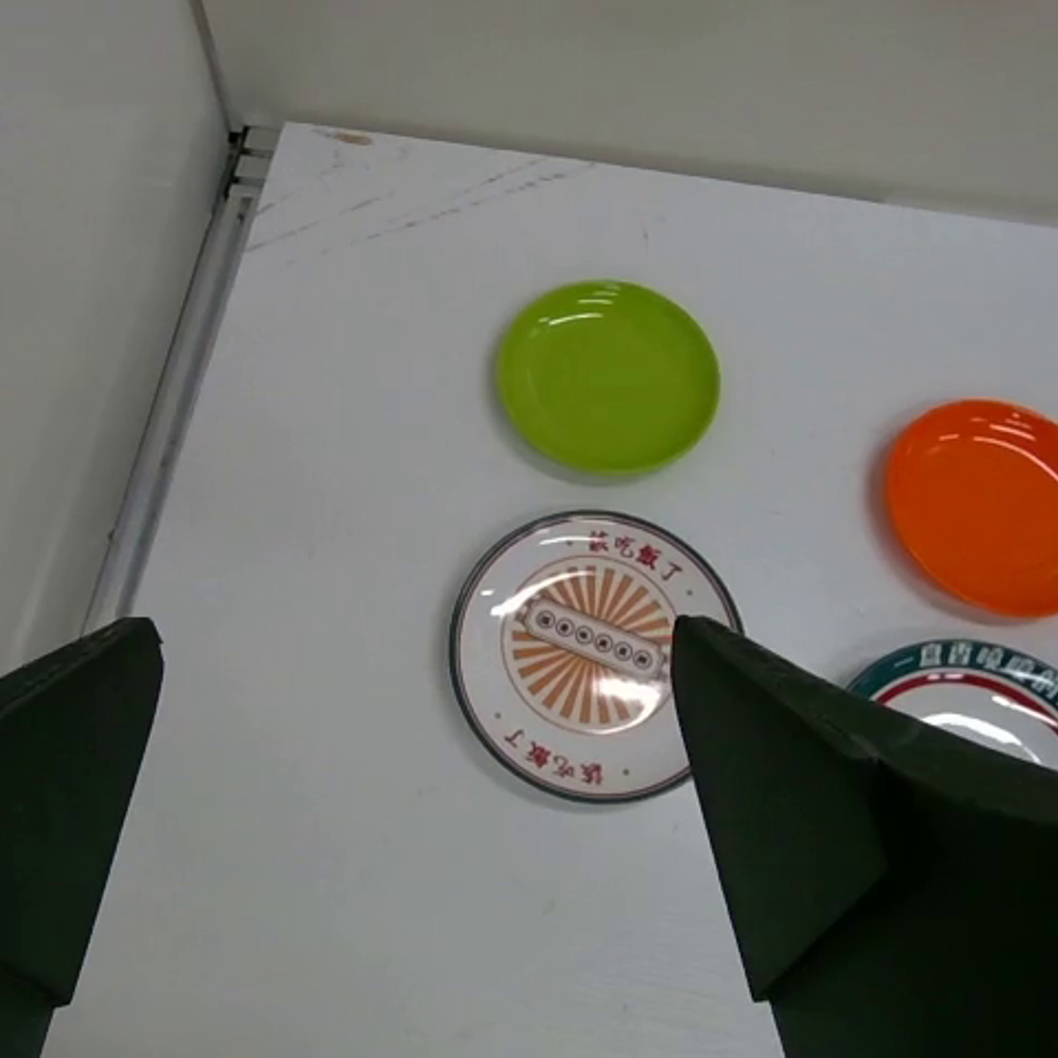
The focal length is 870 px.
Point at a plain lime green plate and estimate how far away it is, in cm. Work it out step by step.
Position in the image: (605, 369)
Opposite edges: (497, 376), (717, 376)
Apparent span = 717 - 497 = 220 px
Real span ~ 15.1 cm
Depth = focal length * real span / apparent span = 870 * 15.1 / 220 = 59.7 cm
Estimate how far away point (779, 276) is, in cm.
62.9
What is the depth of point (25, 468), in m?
0.48
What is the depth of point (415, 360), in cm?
60.3
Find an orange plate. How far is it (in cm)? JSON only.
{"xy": [1006, 512], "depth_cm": 56.1}
